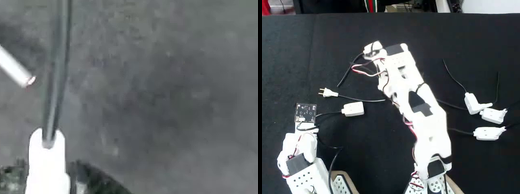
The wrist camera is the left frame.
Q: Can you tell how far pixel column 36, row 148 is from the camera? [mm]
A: It's 124 millimeters away.
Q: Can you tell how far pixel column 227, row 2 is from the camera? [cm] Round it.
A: About 12 centimeters.
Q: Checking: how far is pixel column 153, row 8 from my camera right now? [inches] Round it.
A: 5 inches.
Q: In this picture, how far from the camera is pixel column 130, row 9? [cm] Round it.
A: That's 13 centimeters.
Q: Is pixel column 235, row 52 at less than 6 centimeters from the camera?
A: no
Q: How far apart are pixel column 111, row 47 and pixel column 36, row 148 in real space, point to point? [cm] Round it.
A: The distance is about 4 centimeters.
